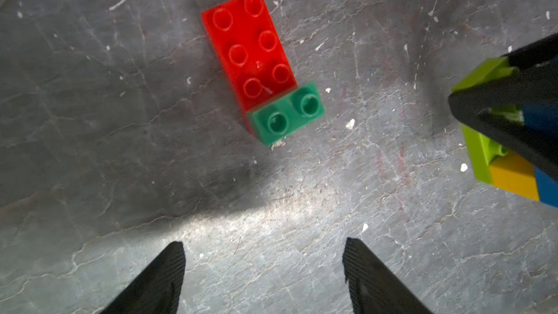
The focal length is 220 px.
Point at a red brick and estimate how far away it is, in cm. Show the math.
Position in the image: (249, 46)
Edges: (221, 63), (278, 38)
Size in the image = sqrt((278 - 221)^2 + (63 - 38)^2) = 62 px
Actual size: about 3.0 cm
Depth = focal length * actual size / size in the image = 220 * 3.0 / 62 = 10.6 cm
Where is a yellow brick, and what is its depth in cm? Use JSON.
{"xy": [513, 179], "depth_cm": 12.1}
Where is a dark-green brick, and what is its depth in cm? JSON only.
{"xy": [286, 112], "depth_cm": 9.7}
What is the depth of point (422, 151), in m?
0.168
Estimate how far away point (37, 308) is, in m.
0.115
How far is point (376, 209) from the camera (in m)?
0.162
